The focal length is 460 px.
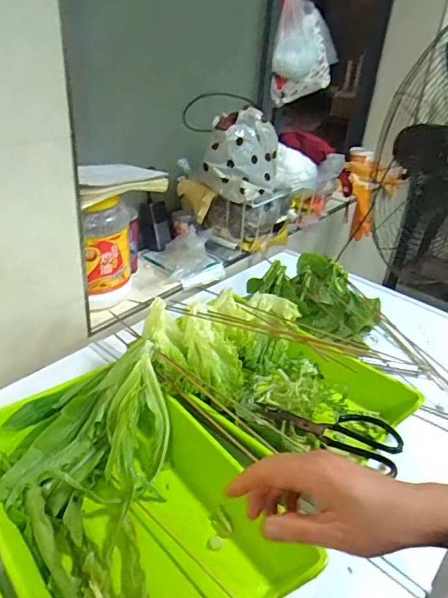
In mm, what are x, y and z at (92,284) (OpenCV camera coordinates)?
(-269, -29, 932)

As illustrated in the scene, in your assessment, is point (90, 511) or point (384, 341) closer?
point (90, 511)

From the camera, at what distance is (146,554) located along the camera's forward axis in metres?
0.53

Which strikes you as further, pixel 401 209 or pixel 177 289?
pixel 401 209

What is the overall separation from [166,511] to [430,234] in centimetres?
117.6

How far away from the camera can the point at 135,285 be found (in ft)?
3.68

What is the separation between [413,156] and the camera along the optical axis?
4.376ft

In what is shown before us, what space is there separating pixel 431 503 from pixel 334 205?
1.49 meters

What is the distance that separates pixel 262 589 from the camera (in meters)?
0.50

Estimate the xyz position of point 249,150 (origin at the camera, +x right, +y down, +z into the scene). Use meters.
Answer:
(0.061, -0.359, 1.105)

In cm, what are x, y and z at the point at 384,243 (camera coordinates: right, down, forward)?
(44.1, -15.3, 126.7)

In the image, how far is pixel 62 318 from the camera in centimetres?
84.9

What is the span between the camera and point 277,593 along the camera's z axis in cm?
46.9

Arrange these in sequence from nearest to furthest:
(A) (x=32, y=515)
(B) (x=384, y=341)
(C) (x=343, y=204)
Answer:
(A) (x=32, y=515) → (B) (x=384, y=341) → (C) (x=343, y=204)

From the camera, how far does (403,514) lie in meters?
0.34

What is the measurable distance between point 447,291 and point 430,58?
1.56 metres

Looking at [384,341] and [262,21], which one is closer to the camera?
[384,341]

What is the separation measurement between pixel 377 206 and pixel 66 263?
2.802ft

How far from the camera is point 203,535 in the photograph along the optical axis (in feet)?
1.78

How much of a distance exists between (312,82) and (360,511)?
136.6 centimetres

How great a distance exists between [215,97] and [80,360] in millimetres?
855

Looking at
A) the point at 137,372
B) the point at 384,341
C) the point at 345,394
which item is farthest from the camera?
the point at 384,341

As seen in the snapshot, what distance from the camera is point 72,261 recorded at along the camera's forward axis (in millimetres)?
821
